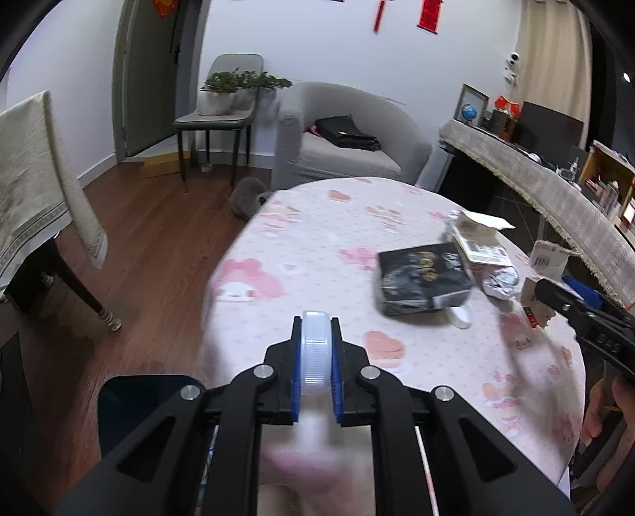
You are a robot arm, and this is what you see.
Prompt: The surface at (x=507, y=326) — depth? Reply in plain English.
Response: About 0.193 meters from the camera.

Prompt: Estimate the true distance between the surface at (x=422, y=195) and the surface at (x=252, y=154). Reply in plain English.
Response: Best guess: 1.452 meters.

Prompt: The surface at (x=180, y=430) is how far from the camera? Reply in plain English.
Response: 0.046 meters.

